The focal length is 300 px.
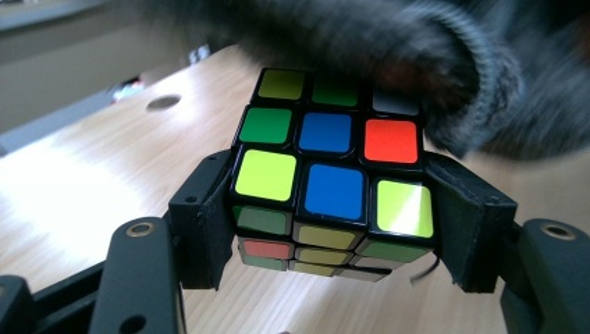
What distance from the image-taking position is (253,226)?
3.60 inches

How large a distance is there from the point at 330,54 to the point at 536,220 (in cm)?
7.8

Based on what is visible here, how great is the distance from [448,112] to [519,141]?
0.114 ft

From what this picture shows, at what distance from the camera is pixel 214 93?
17.67 inches

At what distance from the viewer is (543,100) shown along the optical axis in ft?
0.358

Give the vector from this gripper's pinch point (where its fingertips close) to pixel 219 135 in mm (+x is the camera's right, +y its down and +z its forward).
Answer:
(-96, -44, 235)

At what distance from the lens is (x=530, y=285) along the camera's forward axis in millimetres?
62

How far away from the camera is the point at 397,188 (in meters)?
0.086

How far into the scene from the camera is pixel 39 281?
21.3 cm

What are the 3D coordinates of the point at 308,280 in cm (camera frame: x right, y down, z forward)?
(0.9, 7.1, 19.0)

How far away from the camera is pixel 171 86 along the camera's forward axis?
1.608ft

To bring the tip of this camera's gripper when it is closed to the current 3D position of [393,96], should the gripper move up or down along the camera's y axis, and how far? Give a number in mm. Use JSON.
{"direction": "up", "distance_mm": 30}

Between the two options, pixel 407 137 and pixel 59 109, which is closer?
pixel 407 137

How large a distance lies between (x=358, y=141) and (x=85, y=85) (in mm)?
1668

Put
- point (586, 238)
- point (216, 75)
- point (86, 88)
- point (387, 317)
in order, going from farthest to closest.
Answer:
point (86, 88) → point (216, 75) → point (387, 317) → point (586, 238)

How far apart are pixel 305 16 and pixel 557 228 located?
8.6 centimetres

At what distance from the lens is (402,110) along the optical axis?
96mm

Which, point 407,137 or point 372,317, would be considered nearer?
point 407,137

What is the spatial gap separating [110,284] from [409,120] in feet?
0.290

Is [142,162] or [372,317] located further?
[142,162]

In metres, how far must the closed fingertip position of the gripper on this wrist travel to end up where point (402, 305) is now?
0.106

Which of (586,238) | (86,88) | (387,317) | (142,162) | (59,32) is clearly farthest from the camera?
(86,88)

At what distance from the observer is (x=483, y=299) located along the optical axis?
0.168 m

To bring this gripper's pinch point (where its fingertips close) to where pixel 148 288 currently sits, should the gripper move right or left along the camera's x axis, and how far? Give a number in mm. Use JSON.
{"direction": "left", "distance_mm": 36}

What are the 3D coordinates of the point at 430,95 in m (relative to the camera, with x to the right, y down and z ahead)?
(0.046, -0.024, 0.102)

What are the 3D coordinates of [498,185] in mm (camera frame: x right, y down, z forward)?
(161, 15, 237)

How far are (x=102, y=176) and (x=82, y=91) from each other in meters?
1.373
